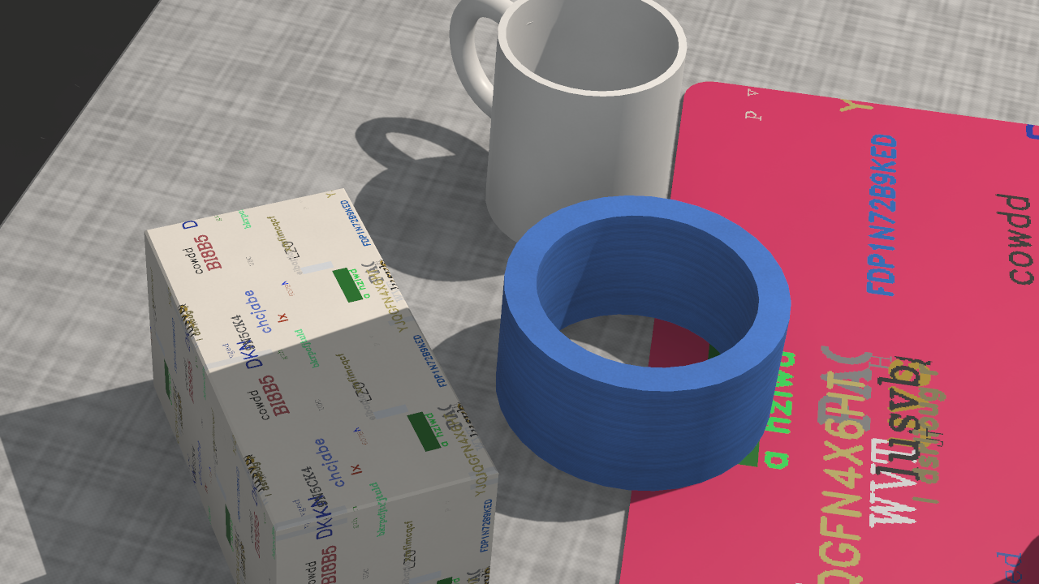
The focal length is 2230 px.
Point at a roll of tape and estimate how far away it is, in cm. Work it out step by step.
Pixel: (632, 404)
Edge pixels: (501, 321), (779, 365)
Size in pixels = sqrt((779 - 501)**2 + (365 - 321)**2) = 281 px
True size ~ 9.4 cm
Depth = focal length * true size / size in pixels = 2230 * 9.4 / 281 = 74.6 cm
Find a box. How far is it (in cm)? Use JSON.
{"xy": [313, 402], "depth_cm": 67.5}
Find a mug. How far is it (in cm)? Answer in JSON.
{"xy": [563, 124], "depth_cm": 79.9}
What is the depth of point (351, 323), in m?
0.70
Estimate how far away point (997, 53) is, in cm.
95.7
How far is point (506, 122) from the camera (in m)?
0.82
